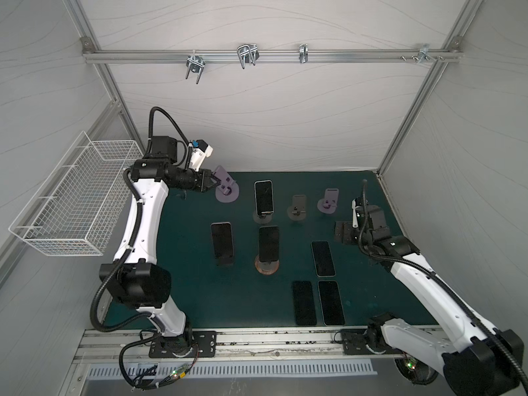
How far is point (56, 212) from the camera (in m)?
0.640
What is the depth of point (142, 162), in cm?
54.0
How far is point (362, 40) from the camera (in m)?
0.816
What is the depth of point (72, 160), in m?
0.718
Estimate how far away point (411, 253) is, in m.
0.540
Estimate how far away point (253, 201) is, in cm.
99.1
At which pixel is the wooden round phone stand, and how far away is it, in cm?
(270, 269), 90.8 cm
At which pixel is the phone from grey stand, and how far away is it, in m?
(330, 296), 0.842 m
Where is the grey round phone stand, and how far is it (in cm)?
(296, 211), 104.1 cm
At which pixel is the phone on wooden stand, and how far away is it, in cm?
(269, 235), 82.5 cm
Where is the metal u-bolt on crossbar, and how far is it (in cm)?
(247, 52), 79.0 cm
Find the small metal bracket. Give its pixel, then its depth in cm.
(304, 56), 80.4 cm
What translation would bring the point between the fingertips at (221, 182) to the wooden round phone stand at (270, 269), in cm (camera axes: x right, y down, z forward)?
16.2, 31.7, 14.5
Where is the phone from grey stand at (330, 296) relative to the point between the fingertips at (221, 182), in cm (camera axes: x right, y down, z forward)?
36.7, 39.1, 7.9
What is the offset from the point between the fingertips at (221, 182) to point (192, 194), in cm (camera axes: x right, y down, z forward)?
-7.0, 3.5, -7.9
